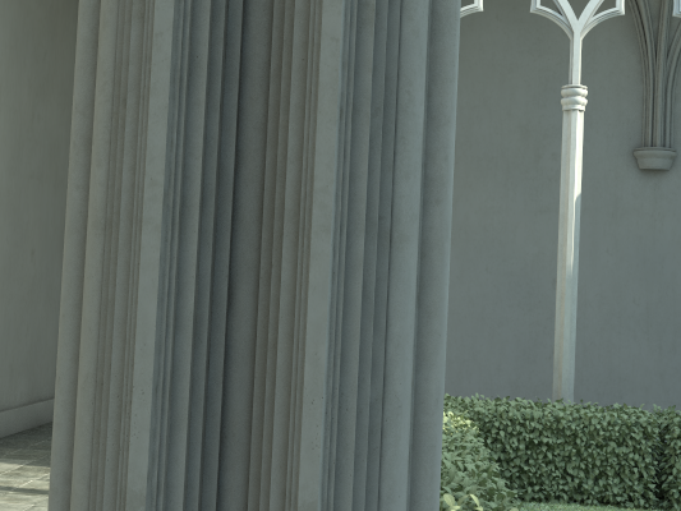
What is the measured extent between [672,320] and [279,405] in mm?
13449

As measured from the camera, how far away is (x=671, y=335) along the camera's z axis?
15.4 meters

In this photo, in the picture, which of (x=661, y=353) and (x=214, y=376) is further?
(x=661, y=353)

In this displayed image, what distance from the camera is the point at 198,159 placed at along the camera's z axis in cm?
281

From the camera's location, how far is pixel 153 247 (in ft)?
8.95

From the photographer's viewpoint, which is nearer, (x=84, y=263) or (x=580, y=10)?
(x=84, y=263)

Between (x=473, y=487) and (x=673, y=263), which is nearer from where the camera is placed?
(x=473, y=487)

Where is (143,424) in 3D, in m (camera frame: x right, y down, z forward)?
(-0.47, 0.41, 2.71)

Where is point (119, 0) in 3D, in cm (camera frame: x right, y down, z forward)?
(-58, -67, 295)

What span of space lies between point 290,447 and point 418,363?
0.44m

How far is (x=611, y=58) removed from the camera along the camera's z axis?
614 inches

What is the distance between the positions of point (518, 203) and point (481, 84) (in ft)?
5.65

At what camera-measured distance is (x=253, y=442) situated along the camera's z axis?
2.86 meters

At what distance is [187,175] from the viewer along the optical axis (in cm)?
281

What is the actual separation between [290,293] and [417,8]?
809mm

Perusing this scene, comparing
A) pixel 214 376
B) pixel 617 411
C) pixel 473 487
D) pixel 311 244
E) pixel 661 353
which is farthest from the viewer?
pixel 661 353

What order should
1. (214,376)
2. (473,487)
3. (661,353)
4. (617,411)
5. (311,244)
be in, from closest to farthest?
(311,244)
(214,376)
(473,487)
(617,411)
(661,353)

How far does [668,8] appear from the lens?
49.8ft

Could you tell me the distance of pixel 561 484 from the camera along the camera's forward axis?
1036cm

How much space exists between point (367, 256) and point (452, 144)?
426 mm

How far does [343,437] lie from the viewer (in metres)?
2.75

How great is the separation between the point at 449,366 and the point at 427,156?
12.7 meters

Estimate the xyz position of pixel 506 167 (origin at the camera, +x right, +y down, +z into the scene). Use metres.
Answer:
(2.28, -1.20, 15.61)
